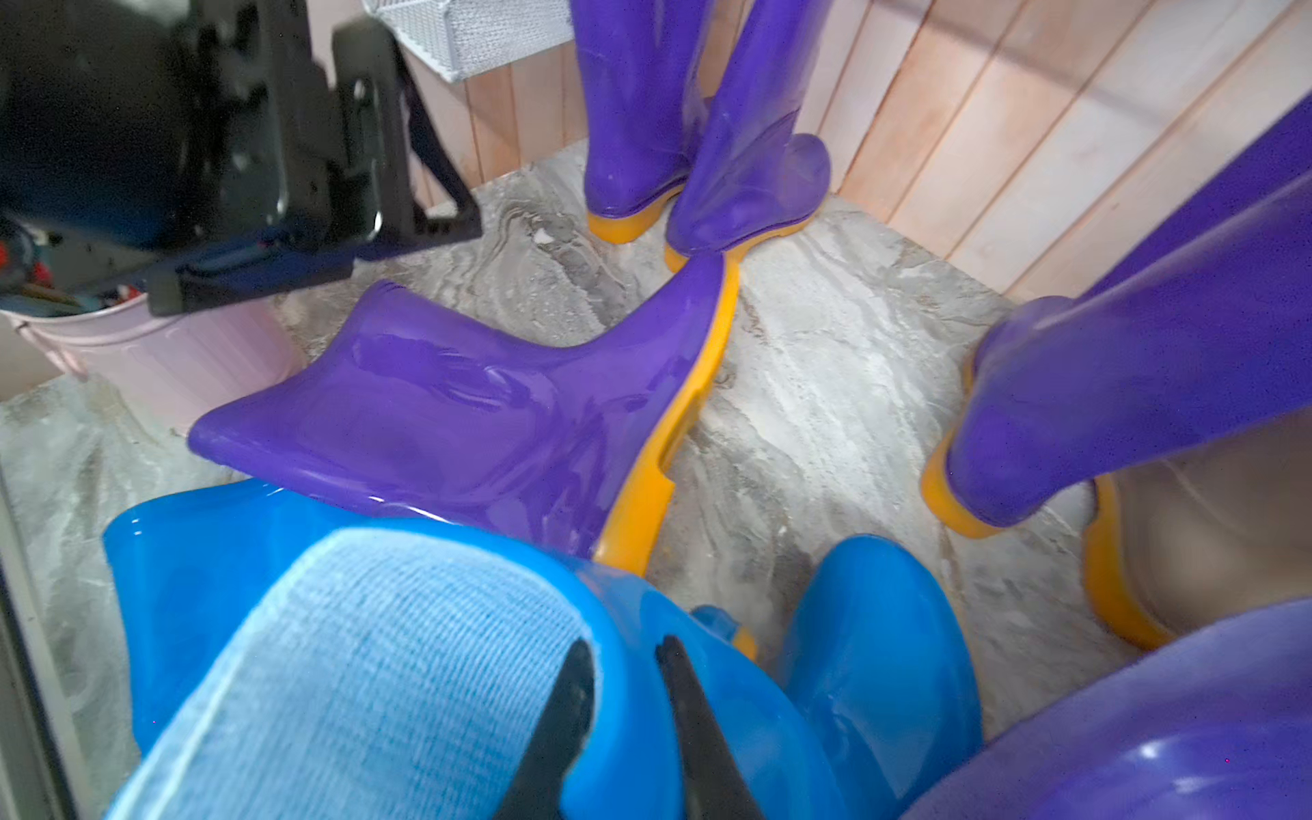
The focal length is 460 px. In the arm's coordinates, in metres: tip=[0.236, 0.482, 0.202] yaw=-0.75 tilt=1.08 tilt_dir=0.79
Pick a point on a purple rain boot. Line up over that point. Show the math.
Purple rain boot: at (758, 183)
Where the gripper would land: (611, 721)
Gap right in the image ≈ 0.111 m
Gap up in the image ≈ 0.355 m
Image right, in the arm's axes = (cos(yaw), sin(yaw)) = (cos(-0.75), sin(-0.75)) = (0.732, -0.682)
Image up, in the arm's axes = (-sin(yaw), cos(yaw)) = (0.682, 0.732)
Move = gap right * image right + gap up * image up = 0.111 * (0.732, -0.682) + 0.355 * (0.682, 0.732) = (0.323, 0.184) m
New position = tip + move = (0.236, 0.482) + (0.323, 0.184) = (0.559, 0.666) m
Length of the move = sqrt(0.323^2 + 0.184^2) = 0.372 m
Lined up before the move (within 0.02 m)? 0.372 >= 0.02, so no
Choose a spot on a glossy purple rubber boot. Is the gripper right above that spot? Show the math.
Glossy purple rubber boot: at (1123, 374)
Where the gripper would land: (611, 721)
Gap right in the image ≈ 0.236 m
Gap up in the image ≈ 0.125 m
Image right, in the arm's axes = (cos(yaw), sin(yaw)) = (cos(-0.75), sin(-0.75)) = (0.732, -0.682)
Image up, in the arm's axes = (-sin(yaw), cos(yaw)) = (0.682, 0.732)
Move = gap right * image right + gap up * image up = 0.236 * (0.732, -0.682) + 0.125 * (0.682, 0.732) = (0.258, -0.069) m
New position = tip + move = (0.236, 0.482) + (0.258, -0.069) = (0.494, 0.413) m
Length of the move = sqrt(0.258^2 + (-0.069)^2) = 0.267 m
Lined up (within 0.02 m)? 0.267 >= 0.02, so no
